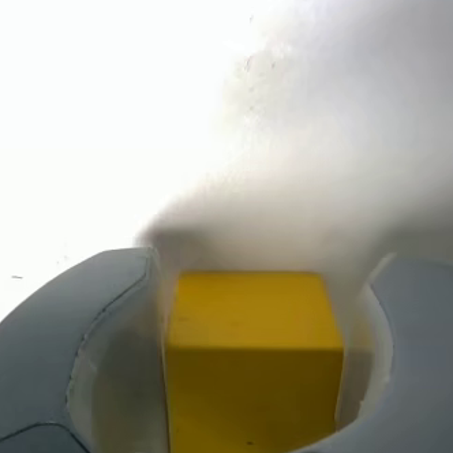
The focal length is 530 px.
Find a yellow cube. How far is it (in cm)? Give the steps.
Location: (255, 339)
Edge pixels: (167, 368), (342, 361)
Size in the image = sqrt((342 - 167)^2 + (368 - 361)^2) = 175 px
Real size: about 3.8 cm
Depth = focal length * real size / size in the image = 530 * 3.8 / 175 = 11.5 cm
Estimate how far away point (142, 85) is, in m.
0.132
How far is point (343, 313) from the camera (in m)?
0.154
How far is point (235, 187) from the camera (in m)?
0.141
